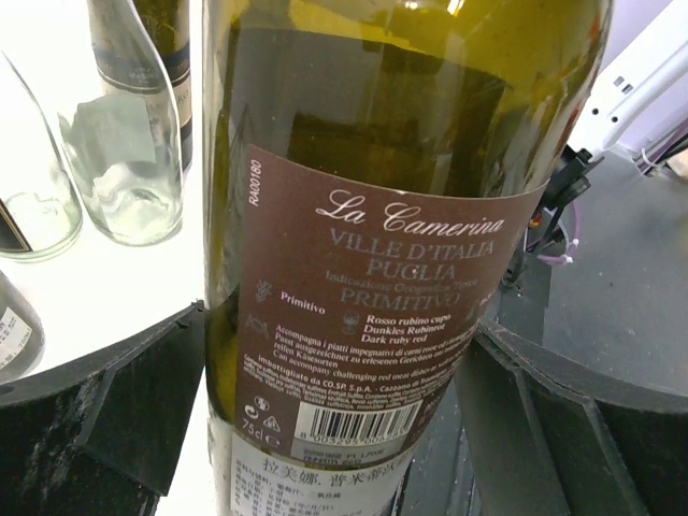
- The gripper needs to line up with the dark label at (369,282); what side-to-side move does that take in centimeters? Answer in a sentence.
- Laterally, the dark label at (369,282) lies away from the gripper tips by 1.0 cm right.
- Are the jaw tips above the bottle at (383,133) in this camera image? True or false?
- False.
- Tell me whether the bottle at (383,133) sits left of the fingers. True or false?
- False.
